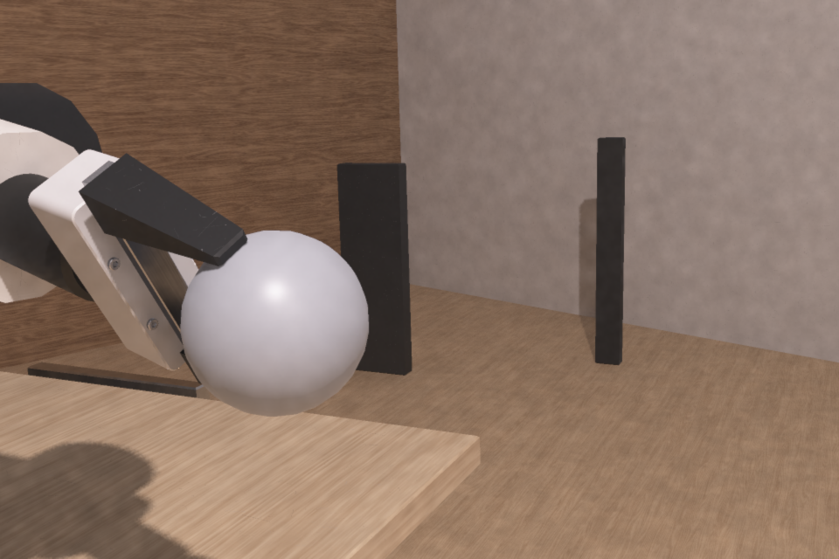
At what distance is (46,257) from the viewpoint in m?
0.39

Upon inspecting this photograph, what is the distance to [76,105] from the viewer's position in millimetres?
3446

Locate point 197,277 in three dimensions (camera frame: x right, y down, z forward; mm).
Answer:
(-76, -1, 321)

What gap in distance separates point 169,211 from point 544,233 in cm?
373.6

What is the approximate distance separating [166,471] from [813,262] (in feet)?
9.31

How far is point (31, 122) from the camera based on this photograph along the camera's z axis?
47.2 centimetres

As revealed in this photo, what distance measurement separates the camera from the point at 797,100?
313.1 cm

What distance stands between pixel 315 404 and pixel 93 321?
348.7cm

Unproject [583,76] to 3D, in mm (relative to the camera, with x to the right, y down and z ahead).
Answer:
(654, -811, 3738)

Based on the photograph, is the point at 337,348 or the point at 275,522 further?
the point at 275,522

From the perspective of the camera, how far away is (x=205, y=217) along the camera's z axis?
0.32m

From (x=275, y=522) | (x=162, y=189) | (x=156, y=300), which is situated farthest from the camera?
(x=275, y=522)

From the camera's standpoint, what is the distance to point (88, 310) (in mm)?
3575

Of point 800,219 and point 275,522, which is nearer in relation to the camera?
point 275,522

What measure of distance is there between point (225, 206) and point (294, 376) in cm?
372.1

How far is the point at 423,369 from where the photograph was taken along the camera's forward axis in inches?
126.52

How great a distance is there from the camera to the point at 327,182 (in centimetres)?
429.2

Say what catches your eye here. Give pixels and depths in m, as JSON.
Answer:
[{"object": "ball", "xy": [275, 324], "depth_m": 0.304}]
